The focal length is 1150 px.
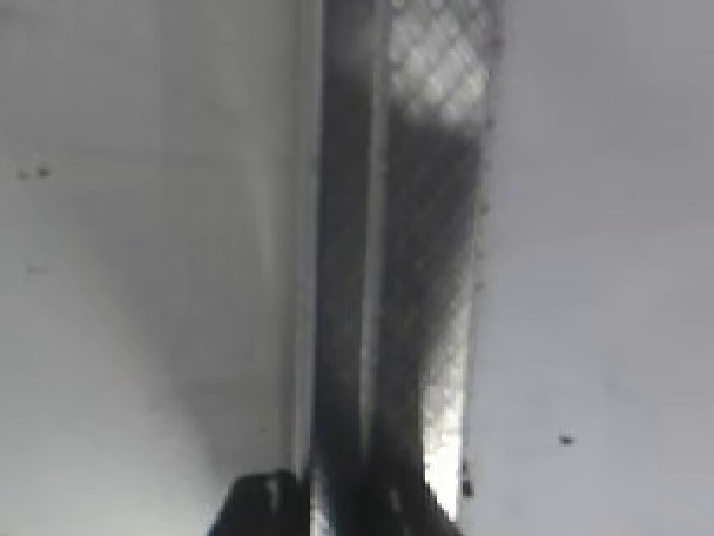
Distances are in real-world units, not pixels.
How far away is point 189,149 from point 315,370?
25 millimetres

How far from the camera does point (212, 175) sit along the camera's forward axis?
10.7cm

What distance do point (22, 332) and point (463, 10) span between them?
0.052 meters

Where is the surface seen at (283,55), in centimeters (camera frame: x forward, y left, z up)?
(10.4, 0.7, 1.9)

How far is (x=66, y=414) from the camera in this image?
4.51 inches

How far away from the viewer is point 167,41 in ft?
0.336

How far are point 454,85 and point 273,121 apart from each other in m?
0.017

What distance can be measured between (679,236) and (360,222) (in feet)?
0.102

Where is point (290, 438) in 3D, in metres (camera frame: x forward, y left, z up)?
(0.119, 0.007, -0.018)

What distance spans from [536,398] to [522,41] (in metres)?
0.036

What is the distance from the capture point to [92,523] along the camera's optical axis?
4.69 inches

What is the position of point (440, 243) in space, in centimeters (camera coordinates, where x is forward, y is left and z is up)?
(11.0, -0.8, 0.2)

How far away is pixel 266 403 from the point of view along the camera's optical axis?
0.384ft

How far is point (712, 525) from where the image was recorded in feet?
0.416

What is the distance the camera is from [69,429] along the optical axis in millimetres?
115

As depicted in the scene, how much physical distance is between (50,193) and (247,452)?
3.4 centimetres

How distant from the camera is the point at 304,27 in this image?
0.103 m

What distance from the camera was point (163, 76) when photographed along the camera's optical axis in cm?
10.3
